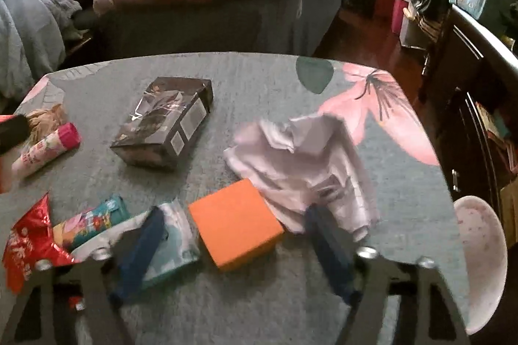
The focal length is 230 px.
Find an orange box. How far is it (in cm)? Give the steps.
Location: (235, 228)
Edges: (201, 241), (269, 208)
Apparent size = √((269 − 201)² + (241 − 208)²) = 76 px
Real size ≈ 3.5 cm
Depth = focal length × real size / apparent size = 230 × 3.5 / 76 = 10.6 cm
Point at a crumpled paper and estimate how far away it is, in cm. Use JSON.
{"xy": [308, 157], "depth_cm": 12.5}
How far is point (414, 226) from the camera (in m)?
0.12
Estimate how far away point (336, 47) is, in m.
1.30
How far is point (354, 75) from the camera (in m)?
0.23
